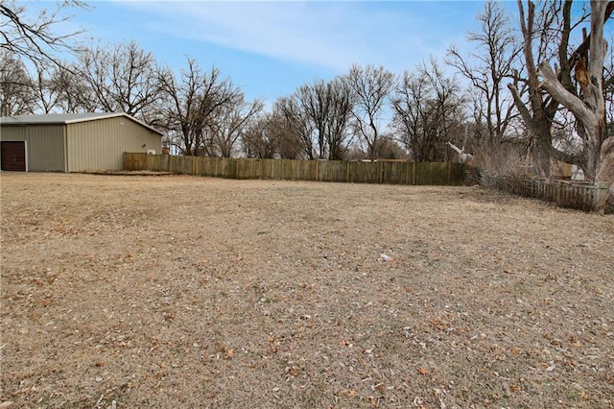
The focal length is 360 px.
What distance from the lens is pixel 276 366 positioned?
7.61 feet

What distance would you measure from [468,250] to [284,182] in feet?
43.5

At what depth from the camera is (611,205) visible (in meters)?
7.66

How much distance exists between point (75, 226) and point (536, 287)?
255 inches

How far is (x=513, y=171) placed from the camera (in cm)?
1138

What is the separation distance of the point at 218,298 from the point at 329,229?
2.69 meters

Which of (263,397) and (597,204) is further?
(597,204)

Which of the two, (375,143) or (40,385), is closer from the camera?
(40,385)

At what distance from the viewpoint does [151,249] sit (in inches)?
184

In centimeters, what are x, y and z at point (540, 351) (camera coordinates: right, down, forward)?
(161, 101, 245)

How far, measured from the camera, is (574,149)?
42.3ft

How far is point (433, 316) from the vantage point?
2.97m

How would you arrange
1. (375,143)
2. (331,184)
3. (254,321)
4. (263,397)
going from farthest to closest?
(375,143) → (331,184) → (254,321) → (263,397)

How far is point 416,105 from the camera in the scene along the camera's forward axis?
30.9 m

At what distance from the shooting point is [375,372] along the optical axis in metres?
2.25

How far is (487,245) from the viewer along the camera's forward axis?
193 inches

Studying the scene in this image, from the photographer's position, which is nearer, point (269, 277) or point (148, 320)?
point (148, 320)

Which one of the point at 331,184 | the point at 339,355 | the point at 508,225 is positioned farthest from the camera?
the point at 331,184

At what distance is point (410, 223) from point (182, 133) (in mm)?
29197

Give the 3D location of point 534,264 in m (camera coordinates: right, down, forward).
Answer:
(2.66, 0.70, 4.17)

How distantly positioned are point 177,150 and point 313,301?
1414 inches

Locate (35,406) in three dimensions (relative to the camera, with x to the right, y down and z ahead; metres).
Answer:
(-1.48, 1.10, 1.93)

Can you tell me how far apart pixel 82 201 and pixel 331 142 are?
95.8 ft
